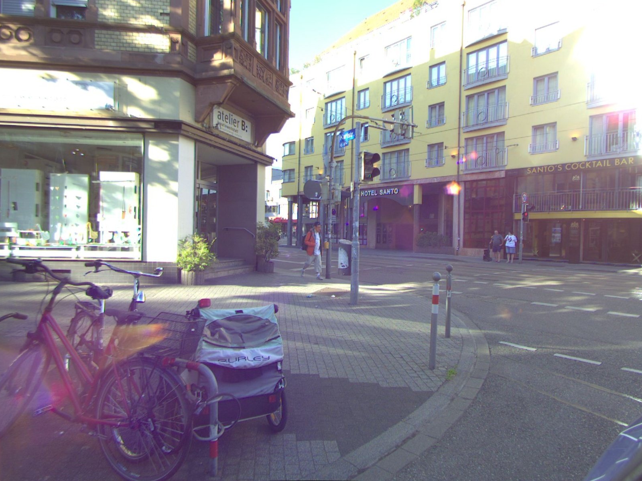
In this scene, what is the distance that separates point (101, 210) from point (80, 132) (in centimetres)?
193

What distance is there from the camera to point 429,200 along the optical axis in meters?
40.6

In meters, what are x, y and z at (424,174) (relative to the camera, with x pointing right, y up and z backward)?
(7.45, 4.58, -28.72)

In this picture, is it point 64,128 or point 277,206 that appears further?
point 277,206

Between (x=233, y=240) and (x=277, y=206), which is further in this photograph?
(x=277, y=206)

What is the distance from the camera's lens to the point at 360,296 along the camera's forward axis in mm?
8837

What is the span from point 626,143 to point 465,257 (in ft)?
31.3

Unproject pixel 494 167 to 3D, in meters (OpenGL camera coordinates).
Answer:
(10.71, 4.36, -24.86)

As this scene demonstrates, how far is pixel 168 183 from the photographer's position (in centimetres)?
865

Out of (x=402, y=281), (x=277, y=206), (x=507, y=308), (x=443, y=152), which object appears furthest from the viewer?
(x=277, y=206)

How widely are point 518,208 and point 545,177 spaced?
2203mm

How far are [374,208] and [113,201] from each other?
93.9 feet

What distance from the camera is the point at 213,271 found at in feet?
32.7

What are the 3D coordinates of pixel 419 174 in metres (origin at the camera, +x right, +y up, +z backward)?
(7.16, 4.63, -29.04)

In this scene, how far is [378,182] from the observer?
105 ft

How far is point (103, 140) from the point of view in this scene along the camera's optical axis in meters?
8.84

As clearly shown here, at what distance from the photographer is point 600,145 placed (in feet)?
68.9

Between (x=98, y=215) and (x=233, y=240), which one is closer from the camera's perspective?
(x=98, y=215)

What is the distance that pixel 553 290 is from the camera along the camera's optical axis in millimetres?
10263

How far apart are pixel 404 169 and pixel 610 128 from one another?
507 inches

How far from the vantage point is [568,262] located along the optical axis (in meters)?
21.2

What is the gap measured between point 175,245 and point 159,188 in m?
1.26

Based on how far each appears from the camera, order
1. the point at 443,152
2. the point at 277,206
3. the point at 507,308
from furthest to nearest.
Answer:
the point at 277,206, the point at 443,152, the point at 507,308
